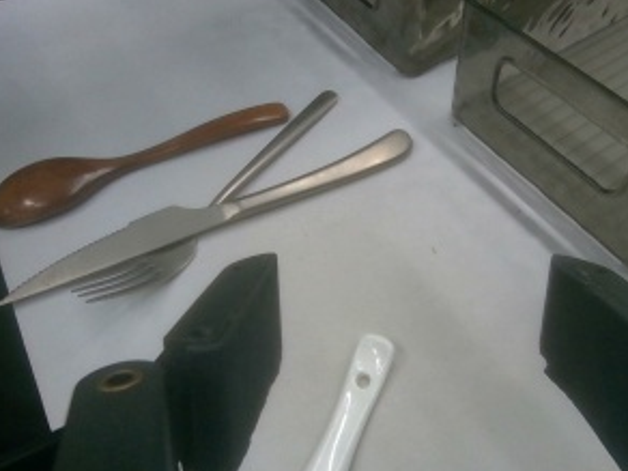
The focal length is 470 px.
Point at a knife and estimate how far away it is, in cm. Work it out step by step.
Pixel: (170, 224)
Edges: (7, 295), (406, 135)
Apparent span = √((406 − 7)² + (295 − 135)²) = 430 px
Real span ≈ 22.9 cm
Depth = focal length × real span / apparent span = 470 × 22.9 / 430 = 25.0 cm
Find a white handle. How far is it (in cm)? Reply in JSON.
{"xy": [334, 452], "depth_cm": 18.8}
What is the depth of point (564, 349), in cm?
9.2
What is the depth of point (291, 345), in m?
0.218
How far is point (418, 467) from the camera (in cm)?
18.8
